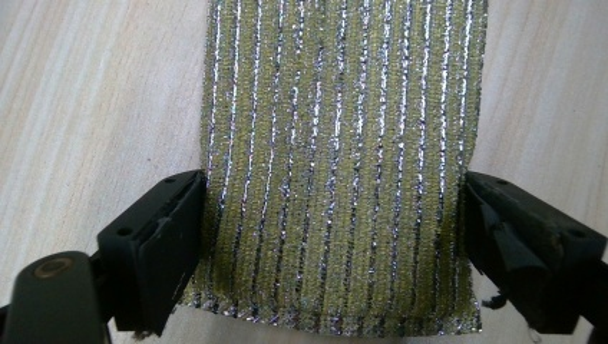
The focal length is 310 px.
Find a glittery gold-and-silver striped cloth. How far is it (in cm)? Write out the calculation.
Location: (343, 78)
Endpoints: (204, 164), (465, 169)
Apparent span = √((465 - 204)² + (169 - 164)²) = 261 px
Actual span ≈ 7.5 cm
Depth = focal length × actual span / apparent span = 310 × 7.5 / 261 = 8.9 cm
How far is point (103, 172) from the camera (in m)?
0.108
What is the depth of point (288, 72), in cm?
8.8
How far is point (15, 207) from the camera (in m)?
0.108
